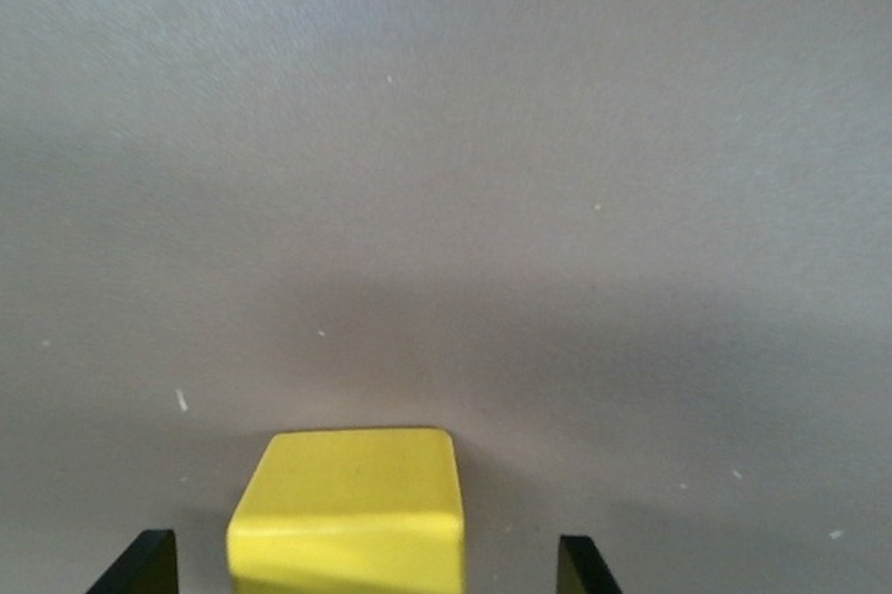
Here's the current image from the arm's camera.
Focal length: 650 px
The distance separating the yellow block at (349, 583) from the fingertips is 3.5 centimeters.
